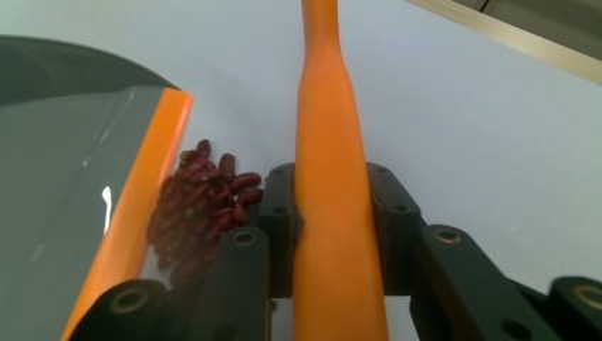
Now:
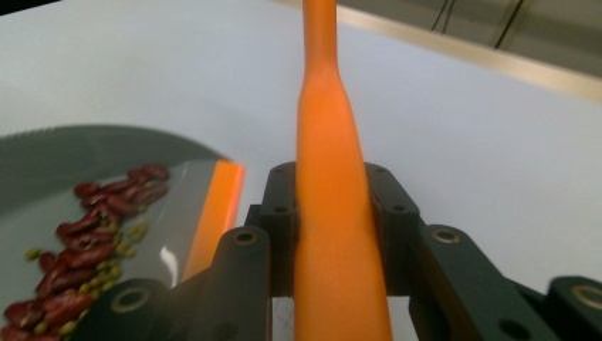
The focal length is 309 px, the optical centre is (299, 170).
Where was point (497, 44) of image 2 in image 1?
[482, 8]
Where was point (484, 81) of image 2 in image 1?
[450, 34]
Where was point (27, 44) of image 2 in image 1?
out of view
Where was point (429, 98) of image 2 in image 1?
[393, 46]
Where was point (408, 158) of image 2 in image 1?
[362, 100]
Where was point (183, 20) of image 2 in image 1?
out of view
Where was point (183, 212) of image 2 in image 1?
[131, 136]
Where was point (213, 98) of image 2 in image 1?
[172, 28]
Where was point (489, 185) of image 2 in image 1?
[434, 130]
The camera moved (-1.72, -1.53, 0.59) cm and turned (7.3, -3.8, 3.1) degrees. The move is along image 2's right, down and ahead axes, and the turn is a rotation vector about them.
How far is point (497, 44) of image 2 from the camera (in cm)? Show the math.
In image 1: (482, 8)
Lens distortion: small
Without the rotation = (482, 8) rotated by (-7.3, 3.8, -3.1) degrees = (491, 40)
Shift in x = 491 − 497 = -6 px, too small to triangulate
Depth by eye ≈ 116.5 cm
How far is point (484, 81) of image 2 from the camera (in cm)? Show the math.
In image 1: (450, 34)
Lens distortion: small
Without the rotation = (450, 34) rotated by (-7.3, 3.8, -3.1) degrees = (462, 67)
Shift in x = 462 − 484 = -22 px
Pixels from centre = 462 − 299 = 163 px
Depth = (focal length × move right − pixels from centre × move ahead) ÷ shift = (309 × (-1.72) − 163 × 0.59) ÷ (-22) = (-531.48 − 96.17) ÷ (-22) = -627.65 ÷ (-22) = 28.5 cm
